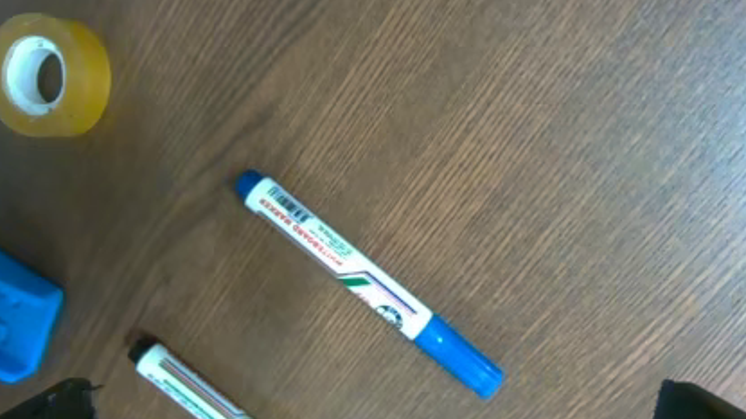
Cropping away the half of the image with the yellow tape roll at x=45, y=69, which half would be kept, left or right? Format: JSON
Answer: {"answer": "right"}
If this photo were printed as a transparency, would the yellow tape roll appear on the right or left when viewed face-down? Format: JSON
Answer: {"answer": "right"}
